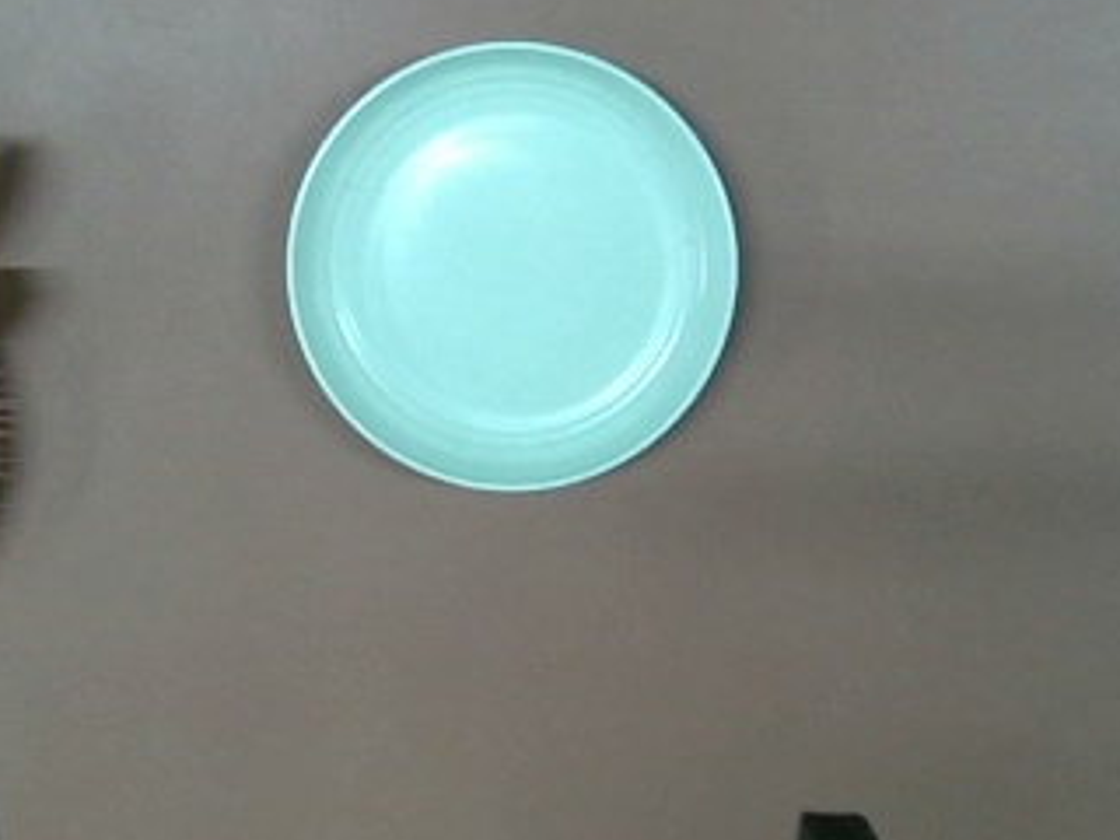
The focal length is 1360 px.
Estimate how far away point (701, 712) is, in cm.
65.6
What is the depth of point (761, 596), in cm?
64.4
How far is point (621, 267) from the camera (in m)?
0.610
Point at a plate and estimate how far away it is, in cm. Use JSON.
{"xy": [512, 267], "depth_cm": 61.3}
